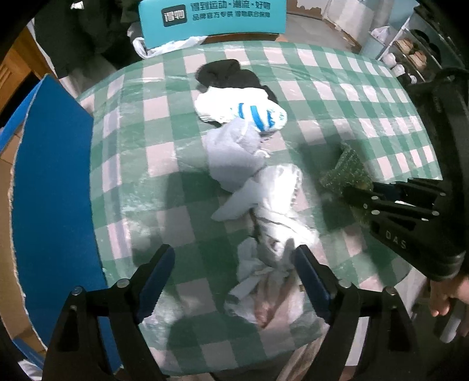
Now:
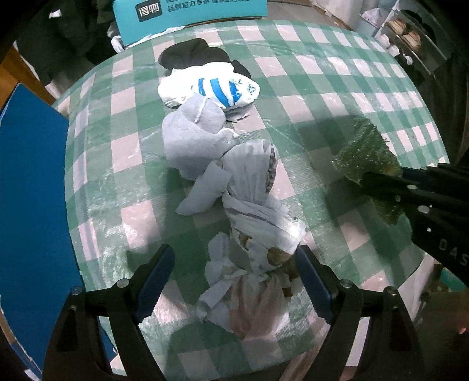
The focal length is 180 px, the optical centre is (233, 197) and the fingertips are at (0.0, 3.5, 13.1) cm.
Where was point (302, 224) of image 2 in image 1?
[316, 233]
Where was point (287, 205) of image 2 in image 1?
[303, 217]
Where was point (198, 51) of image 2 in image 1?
[231, 72]
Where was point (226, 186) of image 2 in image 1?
[259, 199]
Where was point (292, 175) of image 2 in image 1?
[307, 191]
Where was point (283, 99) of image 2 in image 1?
[301, 123]
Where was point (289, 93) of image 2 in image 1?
[307, 117]
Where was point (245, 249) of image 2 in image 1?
[274, 250]
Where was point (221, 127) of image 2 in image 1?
[256, 148]
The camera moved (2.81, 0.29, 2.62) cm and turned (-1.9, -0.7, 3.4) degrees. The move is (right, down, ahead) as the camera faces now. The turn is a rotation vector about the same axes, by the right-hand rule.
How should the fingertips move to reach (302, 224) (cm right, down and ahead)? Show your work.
Match in image 1: (316, 233)
Lens distortion: too large to triangulate
Depth by eye: about 11.4 cm
Right of the camera: about 4.6 cm
Down from the camera: about 1.8 cm
Offset = (right, down, depth) - fingertips = (4.6, 1.8, 11.4) - (0.0, 3.5, 13.1) = (4.6, -1.7, -1.7) cm
Between the fingers? no
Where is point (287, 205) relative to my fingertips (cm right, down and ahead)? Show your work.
Match in image 1: (303, 217)
Lens distortion: too large to triangulate
Depth by eye: about 15.0 cm
Right of the camera: about 4.7 cm
Down from the camera: about 0.7 cm
Offset = (right, down, depth) - fingertips = (4.7, 0.7, 15.0) - (0.0, 3.5, 13.1) = (4.7, -2.8, 1.9) cm
Between the fingers? no
